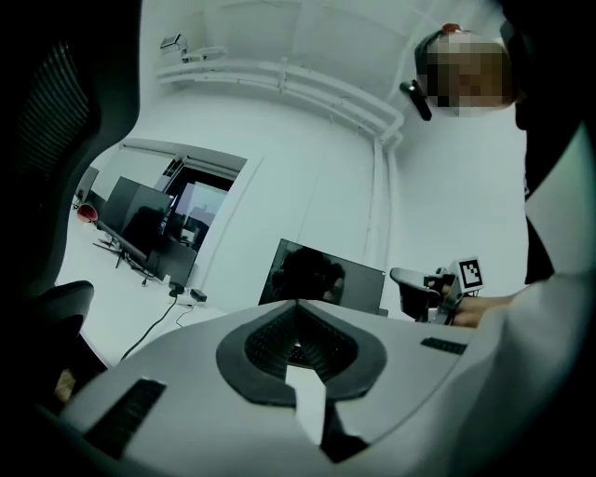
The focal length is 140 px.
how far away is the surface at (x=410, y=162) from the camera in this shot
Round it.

131 cm

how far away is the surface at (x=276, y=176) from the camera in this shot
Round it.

102 cm

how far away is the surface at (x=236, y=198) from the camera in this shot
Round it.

89 cm

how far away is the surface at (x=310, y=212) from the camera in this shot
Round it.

100 cm

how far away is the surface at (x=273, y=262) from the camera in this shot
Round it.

65 cm

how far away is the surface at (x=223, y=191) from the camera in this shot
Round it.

116 cm

